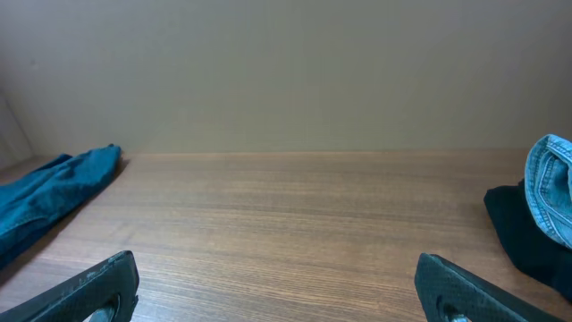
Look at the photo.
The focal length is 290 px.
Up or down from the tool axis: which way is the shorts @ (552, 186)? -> down
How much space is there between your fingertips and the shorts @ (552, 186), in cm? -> 35.2
